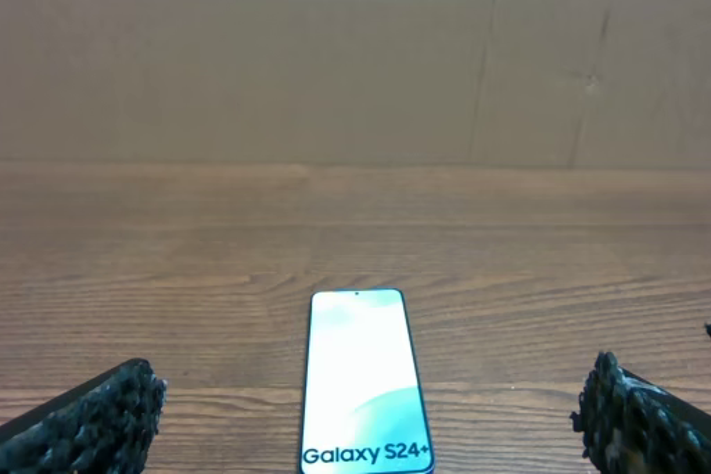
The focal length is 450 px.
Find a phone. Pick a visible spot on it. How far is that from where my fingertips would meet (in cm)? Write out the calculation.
Where the fingertips would meet: at (373, 384), depth ≈ 9.5 cm
Phone: at (366, 426), depth ≈ 26.4 cm
Forward = object depth - fingertip depth = 26.4 - 9.5 = 16.9 cm
Right of the fingertips ≈ -0.6 cm
Down from the fingertips ≈ 8.4 cm
Distance = √(forward² + right² + down²) = √(16.9² + (-0.6)² + 8.4²) = 18.9 cm
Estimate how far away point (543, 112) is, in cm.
60.0
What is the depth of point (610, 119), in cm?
60.8
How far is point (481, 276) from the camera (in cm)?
41.0
